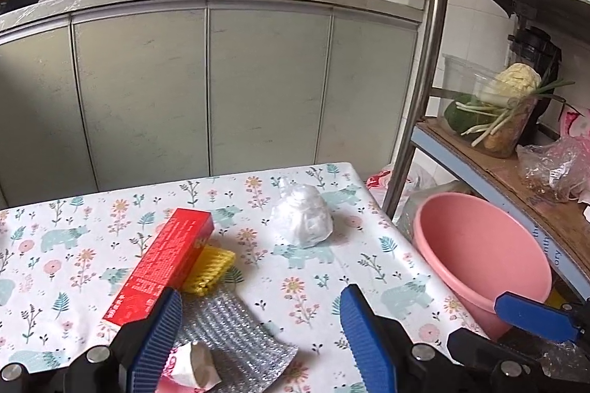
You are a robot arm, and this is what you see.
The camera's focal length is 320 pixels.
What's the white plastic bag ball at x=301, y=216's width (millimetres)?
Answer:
65 millimetres
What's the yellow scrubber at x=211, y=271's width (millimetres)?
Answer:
31 millimetres
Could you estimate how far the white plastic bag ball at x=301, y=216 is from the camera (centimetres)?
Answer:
32 centimetres
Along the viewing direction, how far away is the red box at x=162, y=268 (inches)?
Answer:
10 inches
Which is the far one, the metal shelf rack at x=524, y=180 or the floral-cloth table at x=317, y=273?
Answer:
the metal shelf rack
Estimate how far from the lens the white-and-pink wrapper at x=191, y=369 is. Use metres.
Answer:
0.17 metres
